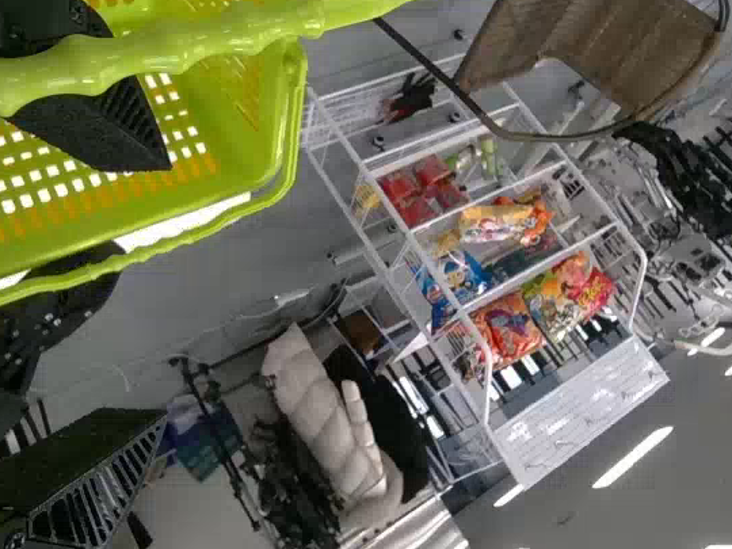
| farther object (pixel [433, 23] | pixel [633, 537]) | pixel [633, 537] |
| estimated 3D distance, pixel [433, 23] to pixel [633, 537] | 4.32 m |
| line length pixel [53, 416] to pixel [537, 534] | 4.94 m |
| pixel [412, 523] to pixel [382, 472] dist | 0.67 m |
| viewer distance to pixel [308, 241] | 2.96 m |
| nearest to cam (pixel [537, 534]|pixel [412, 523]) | pixel [412, 523] |
